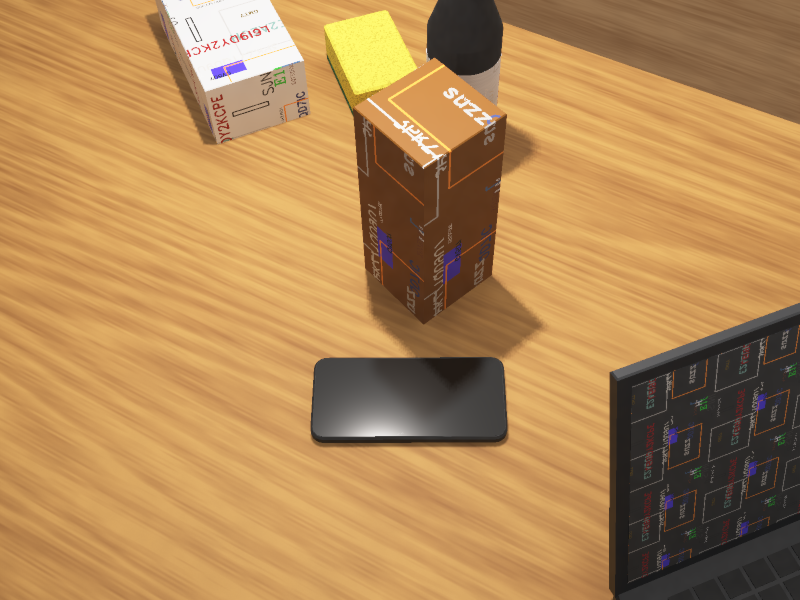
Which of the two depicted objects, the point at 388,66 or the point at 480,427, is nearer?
the point at 480,427

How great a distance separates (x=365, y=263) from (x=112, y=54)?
36.2 centimetres

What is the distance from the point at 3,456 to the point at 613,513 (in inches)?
17.36

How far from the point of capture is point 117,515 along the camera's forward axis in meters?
0.729

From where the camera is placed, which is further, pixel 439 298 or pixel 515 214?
pixel 515 214

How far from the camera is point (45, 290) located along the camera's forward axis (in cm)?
84.1

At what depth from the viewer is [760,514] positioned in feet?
2.239

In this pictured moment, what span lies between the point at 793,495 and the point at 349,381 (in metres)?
0.321

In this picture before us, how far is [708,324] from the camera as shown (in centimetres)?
81.1

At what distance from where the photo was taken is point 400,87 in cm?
70.4

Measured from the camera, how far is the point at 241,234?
34.25 inches

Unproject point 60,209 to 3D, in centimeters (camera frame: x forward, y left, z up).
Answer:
(88.9, 29.3, 7.8)

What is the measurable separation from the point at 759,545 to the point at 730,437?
121 millimetres

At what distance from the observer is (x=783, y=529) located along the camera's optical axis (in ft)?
2.303

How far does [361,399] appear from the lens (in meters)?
0.769

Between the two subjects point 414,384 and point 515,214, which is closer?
point 414,384

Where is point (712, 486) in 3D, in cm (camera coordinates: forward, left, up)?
(64.3, -19.5, -11.6)
